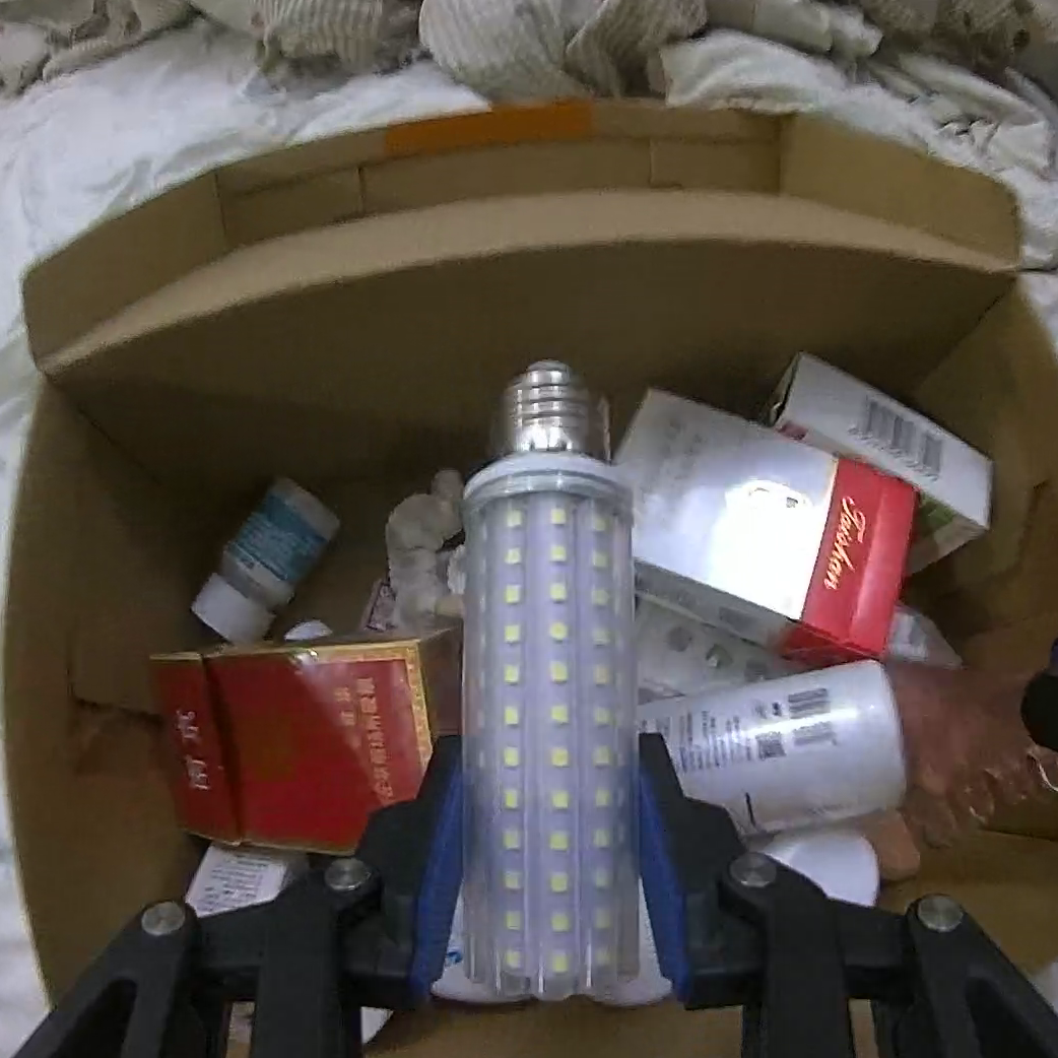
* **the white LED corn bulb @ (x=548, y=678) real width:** 3.0 centimetres
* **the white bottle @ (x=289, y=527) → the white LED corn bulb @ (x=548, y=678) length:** 12.1 centimetres
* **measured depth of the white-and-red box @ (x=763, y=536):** 15.9 centimetres
